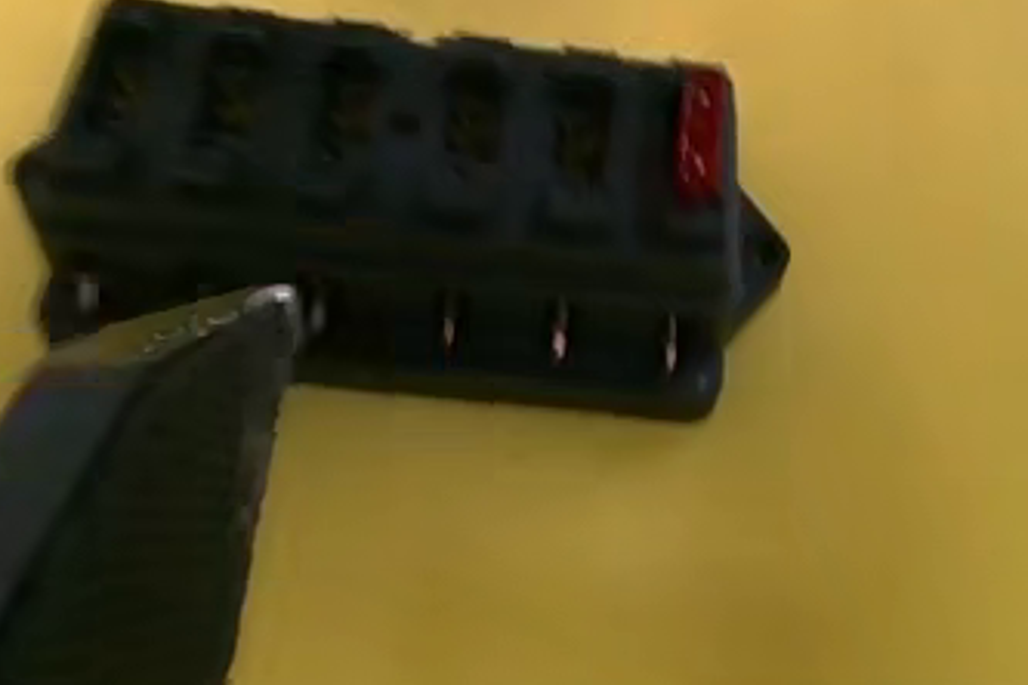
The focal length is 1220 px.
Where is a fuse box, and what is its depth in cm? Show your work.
Pixel: (405, 214)
Endpoints: (13, 164), (789, 257)
Apparent size = √((789 − 13)² + (257 − 164)²) = 782 px
Physical size ≈ 10.3 cm
Distance from the camera = focal length × physical size ÷ apparent size = 1220 × 10.3 ÷ 782 = 16.1 cm
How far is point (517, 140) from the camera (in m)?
0.157
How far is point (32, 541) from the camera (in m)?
0.061
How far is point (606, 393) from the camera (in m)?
0.159
